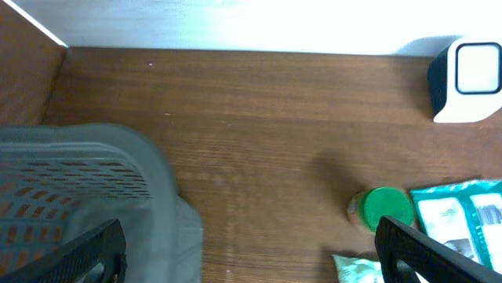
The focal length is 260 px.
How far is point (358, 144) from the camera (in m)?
0.471
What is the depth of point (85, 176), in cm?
28.7
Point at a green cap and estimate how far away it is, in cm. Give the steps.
Position in the image: (386, 201)
Edge pixels: (358, 213), (411, 202)
Apparent size = sqrt((411 - 358)**2 + (213 - 202)**2) = 54 px
Physical size ~ 7.3 cm
Depth = focal length * physical size / apparent size = 260 * 7.3 / 54 = 35.1 cm
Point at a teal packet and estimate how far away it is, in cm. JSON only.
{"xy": [459, 207], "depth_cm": 40.8}
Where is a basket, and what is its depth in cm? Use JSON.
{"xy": [86, 174], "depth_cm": 27.4}
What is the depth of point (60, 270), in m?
0.068
